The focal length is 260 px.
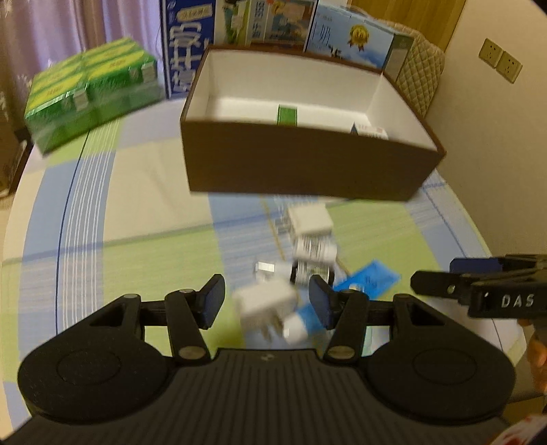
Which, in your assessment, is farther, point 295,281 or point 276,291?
point 295,281

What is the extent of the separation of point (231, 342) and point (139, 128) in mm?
373

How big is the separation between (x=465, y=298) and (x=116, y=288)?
32.0 cm

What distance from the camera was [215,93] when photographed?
1.473 ft

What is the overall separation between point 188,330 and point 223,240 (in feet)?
0.755

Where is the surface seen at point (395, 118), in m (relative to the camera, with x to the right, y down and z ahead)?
(0.231, -0.179, 0.397)

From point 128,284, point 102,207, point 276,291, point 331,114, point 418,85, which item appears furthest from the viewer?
point 418,85

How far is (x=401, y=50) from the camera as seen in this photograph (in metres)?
0.402

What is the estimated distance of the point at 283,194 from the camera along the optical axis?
1.126 feet

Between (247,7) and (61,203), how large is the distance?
1.427 ft

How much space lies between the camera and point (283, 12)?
34.8 cm

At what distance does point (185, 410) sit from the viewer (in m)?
0.040

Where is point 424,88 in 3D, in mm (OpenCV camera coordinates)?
(555, -459, 693)

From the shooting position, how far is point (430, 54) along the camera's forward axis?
585mm

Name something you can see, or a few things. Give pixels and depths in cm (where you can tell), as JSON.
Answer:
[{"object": "white box", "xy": [309, 221], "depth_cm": 30.0}, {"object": "green carton", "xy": [287, 115], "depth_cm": 35.9}, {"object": "quilted chair", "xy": [420, 75], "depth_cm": 64.8}, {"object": "tablecloth", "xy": [119, 212], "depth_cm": 29.7}, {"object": "white-and-blue carton", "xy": [369, 131]}, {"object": "blue flat pack", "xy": [368, 279], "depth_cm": 26.0}]

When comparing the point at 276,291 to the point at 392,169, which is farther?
the point at 392,169

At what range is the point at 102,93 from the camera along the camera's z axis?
334 mm

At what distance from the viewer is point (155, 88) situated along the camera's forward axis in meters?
0.402
